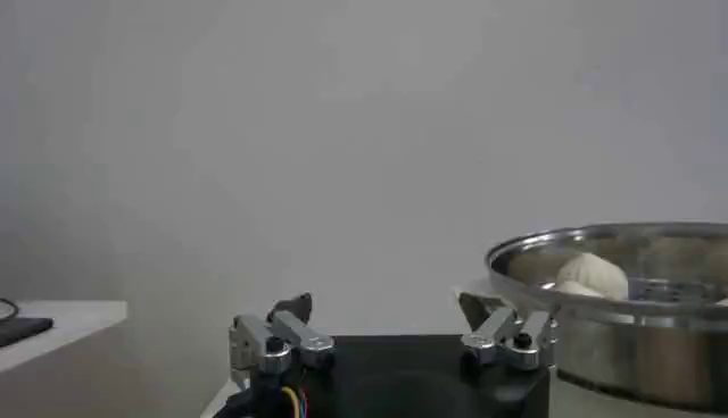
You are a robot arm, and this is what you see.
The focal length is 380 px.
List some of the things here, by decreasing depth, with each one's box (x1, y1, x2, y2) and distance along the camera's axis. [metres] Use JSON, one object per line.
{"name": "white steamed bun", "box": [554, 281, 604, 298], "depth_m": 0.383}
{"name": "stainless steel steamer pot", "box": [486, 223, 728, 413], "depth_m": 0.248}

